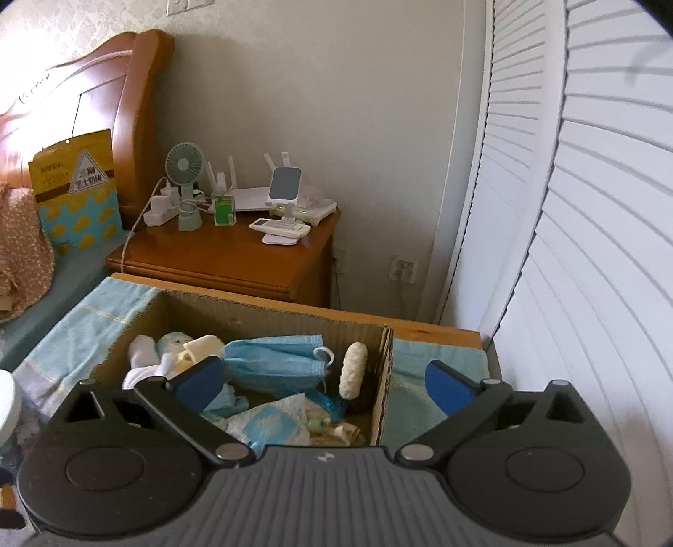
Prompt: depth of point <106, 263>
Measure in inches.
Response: I'd estimate 24.2 inches.

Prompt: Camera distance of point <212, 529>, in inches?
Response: It's roughly 1.4 inches from the lens.

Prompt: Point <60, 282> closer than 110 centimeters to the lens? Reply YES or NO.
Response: YES

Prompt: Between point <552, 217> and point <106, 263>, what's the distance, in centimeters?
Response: Straight line: 83.2 centimeters.

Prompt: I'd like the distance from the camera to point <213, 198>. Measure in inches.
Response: That's 27.2 inches.

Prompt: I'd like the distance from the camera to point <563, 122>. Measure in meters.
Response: I'd estimate 0.200 meters.

